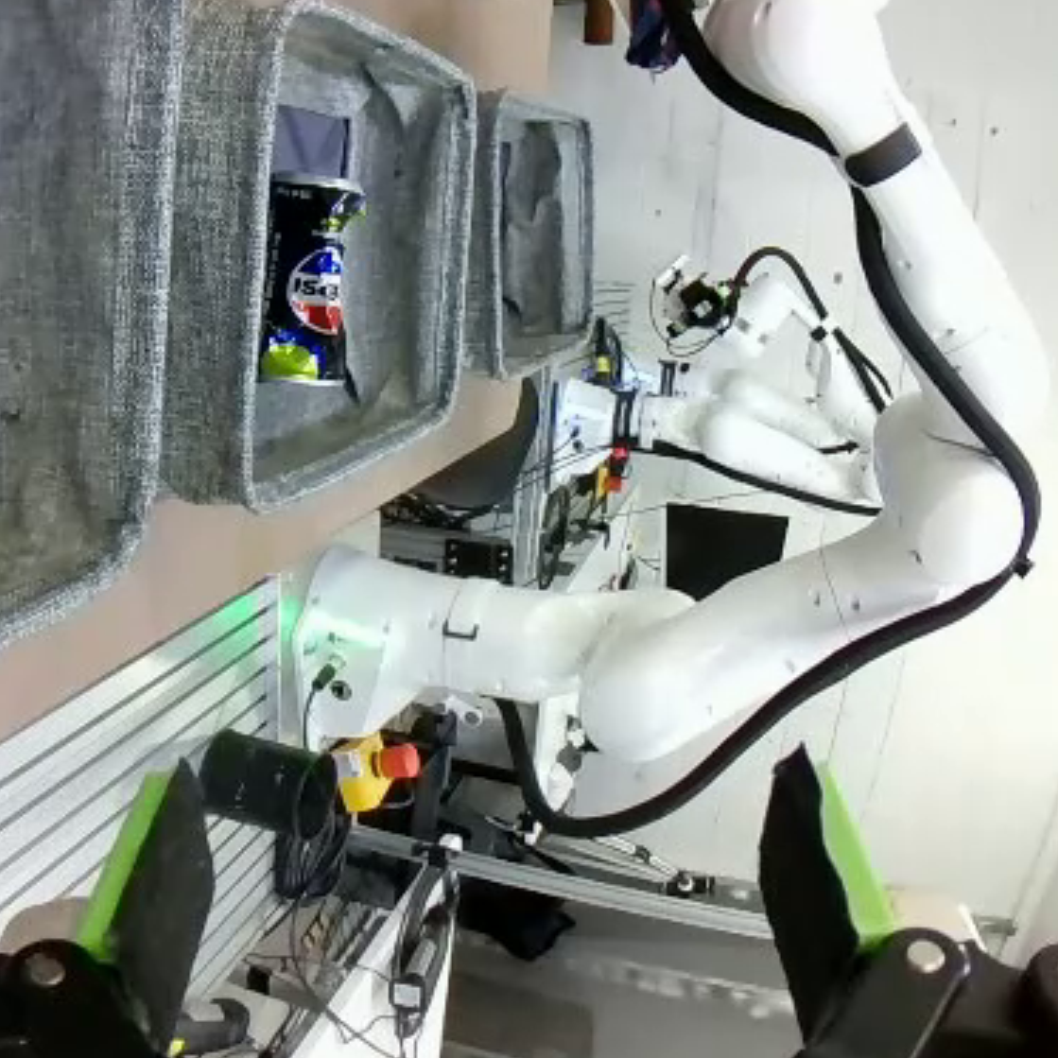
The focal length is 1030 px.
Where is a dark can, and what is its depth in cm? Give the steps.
Location: (313, 208)
Edges: (303, 384), (317, 177)
Size in pixels = sqrt((317 - 303)**2 + (384 - 177)**2) = 207 px
True size ~ 10.9 cm
Distance = focal length * true size / size in pixels = 1030 * 10.9 / 207 = 54.2 cm
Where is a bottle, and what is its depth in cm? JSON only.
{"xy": [370, 767], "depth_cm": 108.3}
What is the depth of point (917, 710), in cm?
348.7
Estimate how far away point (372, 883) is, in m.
1.26
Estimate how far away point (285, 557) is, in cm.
64.6
